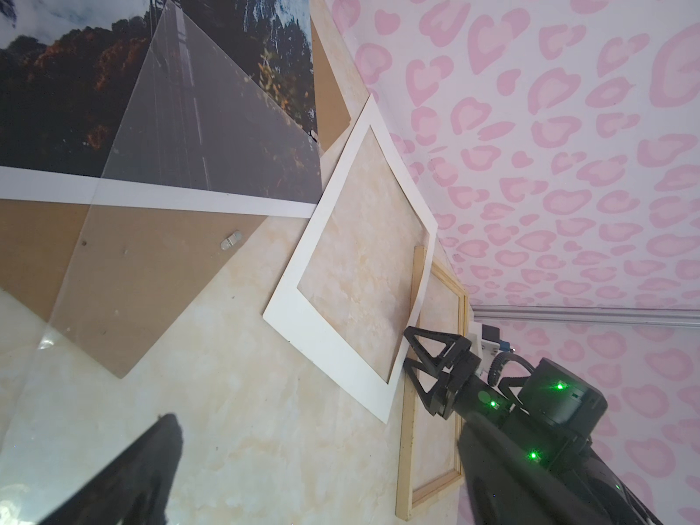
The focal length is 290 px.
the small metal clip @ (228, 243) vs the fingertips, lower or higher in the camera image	higher
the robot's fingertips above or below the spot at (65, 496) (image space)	above
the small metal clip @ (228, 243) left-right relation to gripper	left
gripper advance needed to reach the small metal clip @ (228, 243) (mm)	181
